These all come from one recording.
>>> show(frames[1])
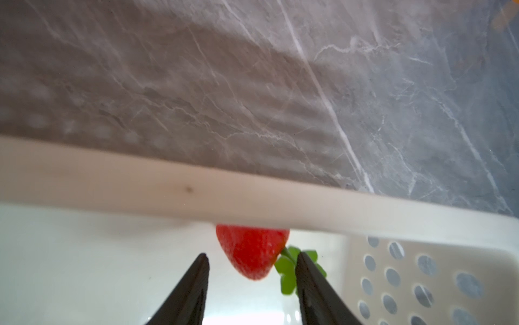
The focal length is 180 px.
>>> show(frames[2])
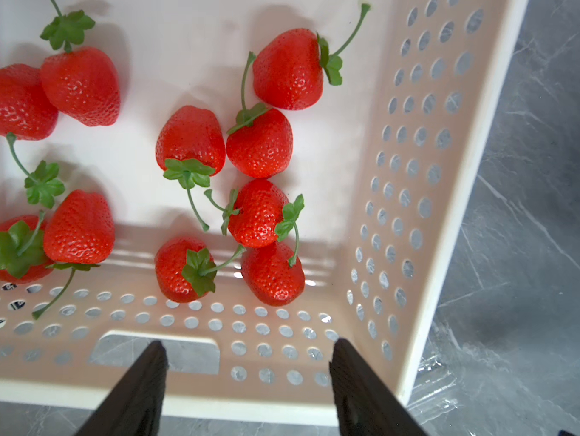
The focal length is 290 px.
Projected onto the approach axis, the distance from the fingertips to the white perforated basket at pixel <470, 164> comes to 5 cm.
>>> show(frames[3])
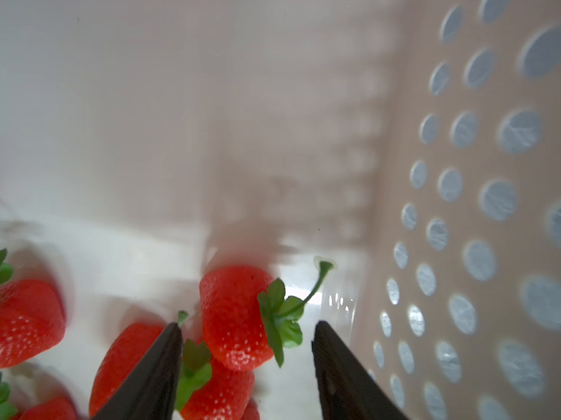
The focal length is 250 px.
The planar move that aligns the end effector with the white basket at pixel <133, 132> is 5 cm left and 6 cm up.
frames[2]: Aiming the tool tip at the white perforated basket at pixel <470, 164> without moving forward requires 9 cm right and 4 cm up.
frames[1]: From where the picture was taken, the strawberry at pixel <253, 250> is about 10 cm away.
